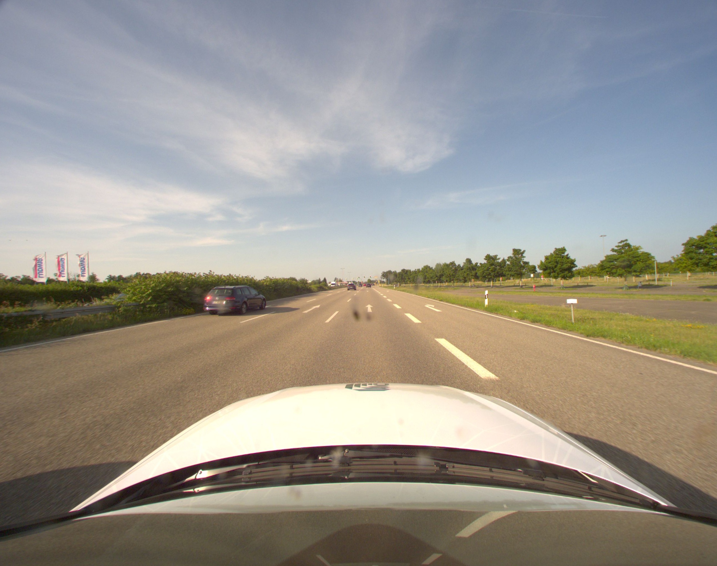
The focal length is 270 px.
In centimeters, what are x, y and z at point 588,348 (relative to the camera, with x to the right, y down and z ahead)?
(508, 149, 606)

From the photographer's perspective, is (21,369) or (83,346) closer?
(21,369)

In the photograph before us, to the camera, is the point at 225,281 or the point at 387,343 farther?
the point at 225,281

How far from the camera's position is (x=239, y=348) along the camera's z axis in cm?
650

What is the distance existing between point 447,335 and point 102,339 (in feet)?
32.7

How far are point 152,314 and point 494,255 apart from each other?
224 ft

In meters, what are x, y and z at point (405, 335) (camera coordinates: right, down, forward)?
(1.21, 1.55, 7.78)

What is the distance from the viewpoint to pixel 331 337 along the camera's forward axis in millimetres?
7621

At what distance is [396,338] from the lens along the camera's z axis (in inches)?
285

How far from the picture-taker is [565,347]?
616 centimetres

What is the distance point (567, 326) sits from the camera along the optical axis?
330 inches

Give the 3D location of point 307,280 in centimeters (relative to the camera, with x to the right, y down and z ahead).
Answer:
(-925, -11, 4459)

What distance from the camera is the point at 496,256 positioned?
215 feet

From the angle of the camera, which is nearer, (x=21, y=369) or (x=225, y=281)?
(x=21, y=369)

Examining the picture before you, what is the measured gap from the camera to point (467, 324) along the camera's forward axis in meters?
9.51

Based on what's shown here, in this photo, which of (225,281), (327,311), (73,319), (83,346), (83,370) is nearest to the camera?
(83,370)

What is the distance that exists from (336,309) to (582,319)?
1130 centimetres

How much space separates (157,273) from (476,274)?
7019 cm

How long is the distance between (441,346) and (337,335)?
305 cm

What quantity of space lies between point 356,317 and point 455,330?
472 cm

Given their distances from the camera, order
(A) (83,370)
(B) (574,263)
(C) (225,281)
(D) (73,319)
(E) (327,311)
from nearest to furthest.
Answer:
(A) (83,370) → (D) (73,319) → (E) (327,311) → (C) (225,281) → (B) (574,263)

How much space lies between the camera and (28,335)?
7579 millimetres

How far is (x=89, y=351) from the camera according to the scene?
6241mm
